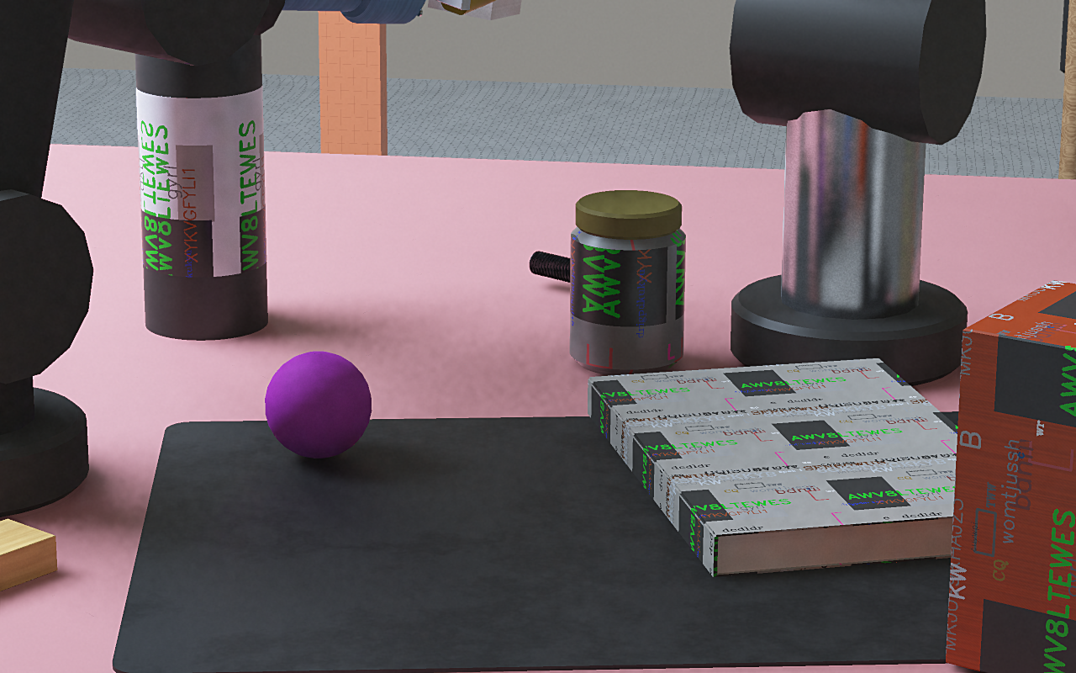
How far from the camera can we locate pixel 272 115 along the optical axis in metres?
5.632

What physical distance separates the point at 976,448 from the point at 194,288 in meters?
0.634

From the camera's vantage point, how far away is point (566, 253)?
6.139 ft

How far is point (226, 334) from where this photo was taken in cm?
167.7

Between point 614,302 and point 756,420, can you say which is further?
point 614,302

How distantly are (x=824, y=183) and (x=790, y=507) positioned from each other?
0.305 metres

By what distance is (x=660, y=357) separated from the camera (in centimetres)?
160.6

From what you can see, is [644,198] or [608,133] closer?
[644,198]

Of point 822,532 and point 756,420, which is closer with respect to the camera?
point 822,532

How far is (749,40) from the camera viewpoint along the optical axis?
157.1 cm

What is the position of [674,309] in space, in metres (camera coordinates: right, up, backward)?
(0.080, 0.016, -1.605)

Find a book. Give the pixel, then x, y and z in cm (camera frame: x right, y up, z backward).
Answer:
(788, 462), at (12.7, -6.4, -139.7)

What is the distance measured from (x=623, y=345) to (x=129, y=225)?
0.487 meters

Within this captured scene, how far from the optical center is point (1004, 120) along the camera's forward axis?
562.1 cm

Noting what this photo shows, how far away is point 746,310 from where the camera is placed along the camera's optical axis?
5.316 feet

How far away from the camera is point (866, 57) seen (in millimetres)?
1538

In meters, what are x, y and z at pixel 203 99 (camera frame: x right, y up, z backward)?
(-0.198, 0.140, -1.631)

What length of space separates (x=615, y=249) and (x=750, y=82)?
0.403ft
